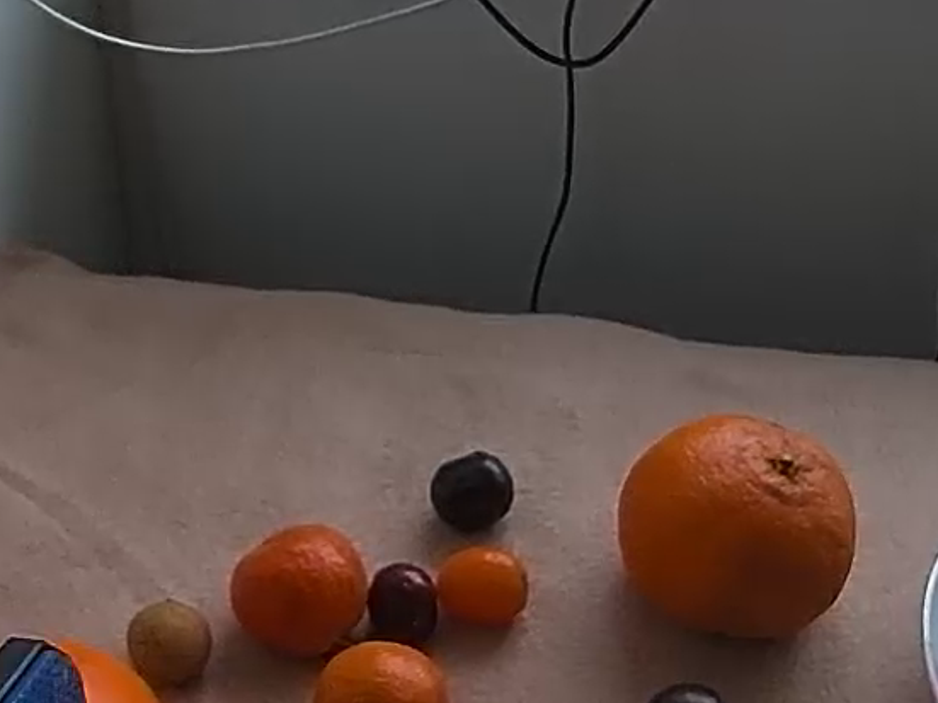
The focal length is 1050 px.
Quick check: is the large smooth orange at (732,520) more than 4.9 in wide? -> no
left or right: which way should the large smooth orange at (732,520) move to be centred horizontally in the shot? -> left
